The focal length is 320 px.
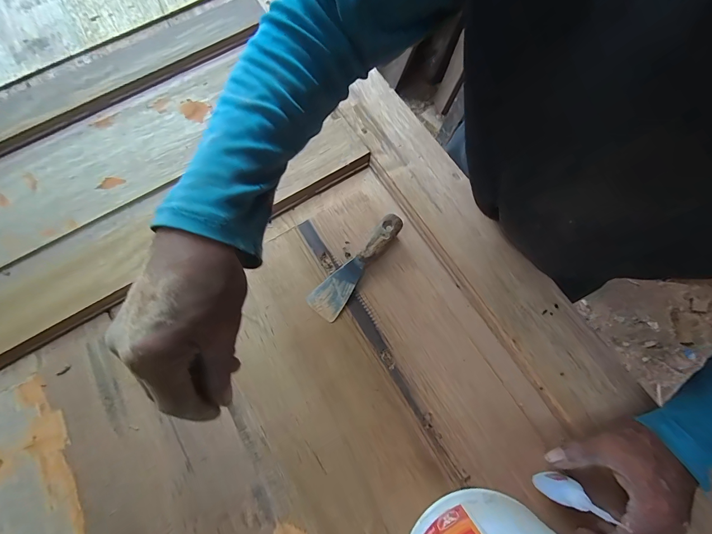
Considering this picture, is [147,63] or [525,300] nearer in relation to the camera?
[525,300]

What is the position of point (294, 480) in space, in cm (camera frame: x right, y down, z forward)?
(-6.9, 24.2, 36.5)

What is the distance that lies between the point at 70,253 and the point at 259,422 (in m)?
0.357

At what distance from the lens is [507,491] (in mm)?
357

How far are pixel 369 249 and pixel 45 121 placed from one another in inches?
22.19

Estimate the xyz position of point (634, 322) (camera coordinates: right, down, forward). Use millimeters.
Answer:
(1100, 218, 1272)

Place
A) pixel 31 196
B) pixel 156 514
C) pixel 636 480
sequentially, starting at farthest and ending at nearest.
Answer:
pixel 31 196, pixel 156 514, pixel 636 480

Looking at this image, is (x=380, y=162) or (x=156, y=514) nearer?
(x=156, y=514)

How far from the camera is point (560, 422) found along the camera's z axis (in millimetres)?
375

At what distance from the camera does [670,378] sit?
1221 millimetres

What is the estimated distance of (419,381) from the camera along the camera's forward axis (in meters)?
0.394

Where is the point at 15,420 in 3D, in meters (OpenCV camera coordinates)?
(-0.410, 0.186, 0.388)

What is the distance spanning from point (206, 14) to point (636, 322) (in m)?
1.677

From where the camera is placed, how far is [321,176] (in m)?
0.473

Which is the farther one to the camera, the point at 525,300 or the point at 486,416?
the point at 525,300

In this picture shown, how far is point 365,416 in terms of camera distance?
384 millimetres

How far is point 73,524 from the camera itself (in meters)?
0.356

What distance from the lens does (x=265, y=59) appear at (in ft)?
0.813

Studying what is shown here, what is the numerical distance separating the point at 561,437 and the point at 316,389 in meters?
0.286

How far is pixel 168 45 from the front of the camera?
0.552 meters

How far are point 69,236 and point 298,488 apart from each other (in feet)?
1.517

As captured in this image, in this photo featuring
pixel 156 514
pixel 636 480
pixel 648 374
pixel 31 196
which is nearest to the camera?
pixel 636 480

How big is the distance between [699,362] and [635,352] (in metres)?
0.233
